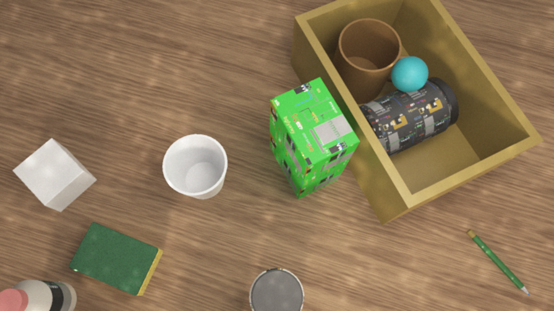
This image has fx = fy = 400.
Report the depth value at the pen near <497, 261>.
~56.6 cm
If I'm looking through this camera, how far away is the mug near <368, 53>?
~65.9 cm
What's the as-the-crow-flies distance from the mug near <368, 53> to the point at <206, 101>?
~27.4 cm
What's the straight distance from the cup near <195, 166> over to the pen near <497, 261>?
~45.3 cm
